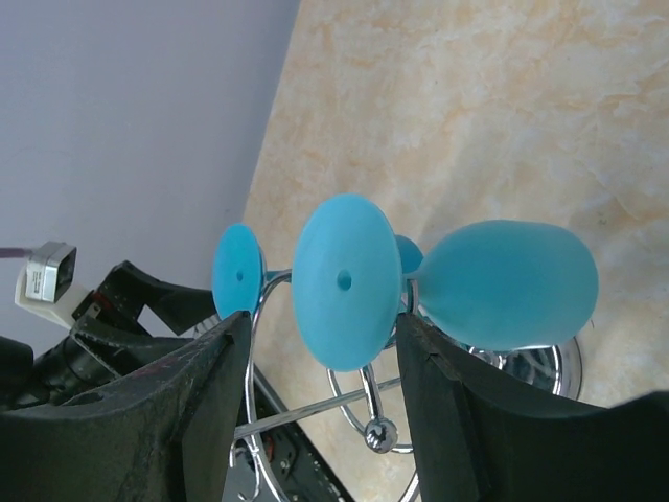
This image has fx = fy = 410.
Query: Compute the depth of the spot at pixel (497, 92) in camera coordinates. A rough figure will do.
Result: around 0.40 m
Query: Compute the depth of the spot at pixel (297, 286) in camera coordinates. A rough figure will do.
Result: around 0.20 m
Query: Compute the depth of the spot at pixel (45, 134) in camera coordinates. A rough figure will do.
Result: around 0.59 m
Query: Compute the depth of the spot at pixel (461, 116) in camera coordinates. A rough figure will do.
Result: around 0.42 m
